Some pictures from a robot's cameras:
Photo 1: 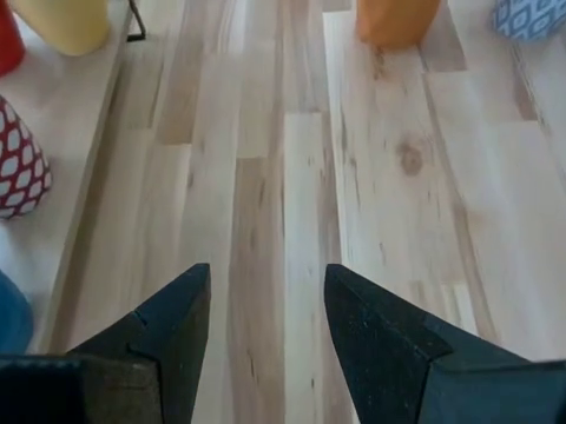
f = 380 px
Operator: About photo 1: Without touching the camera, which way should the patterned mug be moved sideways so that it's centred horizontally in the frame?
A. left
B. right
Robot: A
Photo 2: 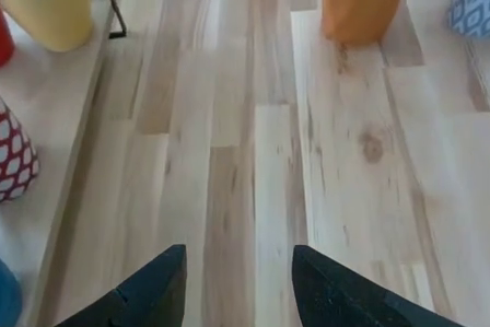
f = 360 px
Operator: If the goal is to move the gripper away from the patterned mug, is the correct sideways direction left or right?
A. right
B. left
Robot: B
